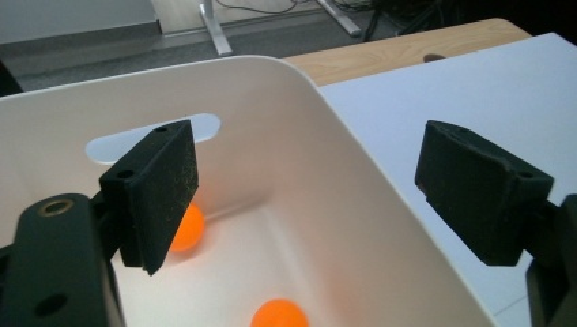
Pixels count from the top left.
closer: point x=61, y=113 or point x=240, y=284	Point x=61, y=113
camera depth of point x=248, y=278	242 millimeters
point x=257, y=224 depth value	269 millimeters
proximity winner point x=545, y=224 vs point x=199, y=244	Point x=545, y=224
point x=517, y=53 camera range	488 millimeters
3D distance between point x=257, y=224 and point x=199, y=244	53 millimeters
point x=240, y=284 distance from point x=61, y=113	171 millimeters
